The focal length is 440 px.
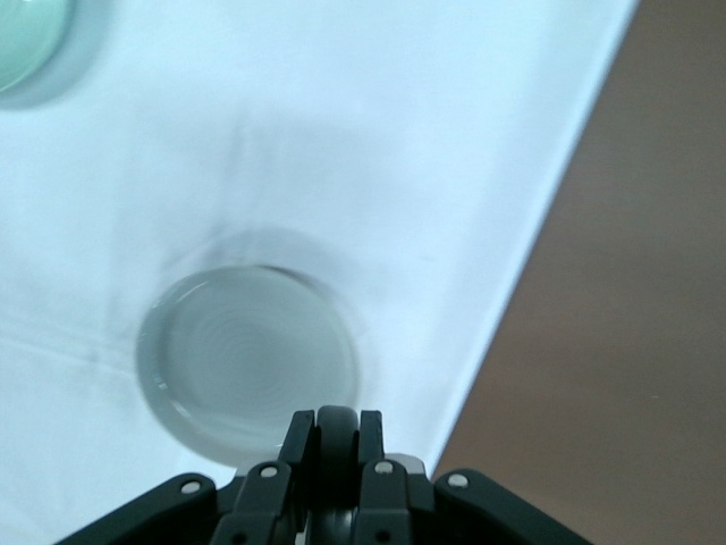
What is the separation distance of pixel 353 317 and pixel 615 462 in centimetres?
26.8

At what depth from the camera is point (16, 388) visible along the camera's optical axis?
0.385m

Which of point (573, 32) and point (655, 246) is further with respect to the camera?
point (655, 246)

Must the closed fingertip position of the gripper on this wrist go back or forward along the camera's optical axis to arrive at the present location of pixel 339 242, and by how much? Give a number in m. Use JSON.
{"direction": "forward", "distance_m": 0.173}

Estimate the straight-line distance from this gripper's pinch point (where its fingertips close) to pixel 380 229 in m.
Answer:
0.194

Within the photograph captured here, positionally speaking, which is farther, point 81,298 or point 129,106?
point 81,298

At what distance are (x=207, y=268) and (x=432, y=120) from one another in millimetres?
204

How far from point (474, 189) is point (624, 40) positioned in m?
0.136

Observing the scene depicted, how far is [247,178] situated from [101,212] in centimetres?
12.0

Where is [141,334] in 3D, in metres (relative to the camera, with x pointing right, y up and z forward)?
(-0.187, -0.050, 0.363)

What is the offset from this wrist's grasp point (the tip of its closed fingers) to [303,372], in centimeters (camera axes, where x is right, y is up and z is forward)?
(-4.1, -2.2, 20.1)

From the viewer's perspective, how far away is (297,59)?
0.301m

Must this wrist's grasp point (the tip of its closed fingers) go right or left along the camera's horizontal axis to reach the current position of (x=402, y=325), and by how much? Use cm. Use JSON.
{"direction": "right", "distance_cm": 4.0}

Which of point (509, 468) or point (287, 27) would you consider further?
point (509, 468)

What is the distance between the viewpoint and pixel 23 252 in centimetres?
34.8

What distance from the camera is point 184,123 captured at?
0.316 meters

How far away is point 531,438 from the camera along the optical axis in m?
0.381

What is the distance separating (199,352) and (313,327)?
3.93 inches

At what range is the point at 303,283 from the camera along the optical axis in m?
0.346

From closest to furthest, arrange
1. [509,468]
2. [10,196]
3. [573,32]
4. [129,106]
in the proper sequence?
[573,32], [129,106], [10,196], [509,468]

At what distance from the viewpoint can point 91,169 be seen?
32.8cm

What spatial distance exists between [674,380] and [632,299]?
85 mm

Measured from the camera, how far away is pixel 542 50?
29.3 cm

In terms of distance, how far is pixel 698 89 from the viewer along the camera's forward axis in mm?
298

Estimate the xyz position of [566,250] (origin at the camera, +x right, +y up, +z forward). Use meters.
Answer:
(0.153, 0.018, 0.333)

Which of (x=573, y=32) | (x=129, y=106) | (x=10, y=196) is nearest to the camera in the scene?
(x=573, y=32)

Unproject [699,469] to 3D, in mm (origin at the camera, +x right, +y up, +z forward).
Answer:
(294, -172, 383)
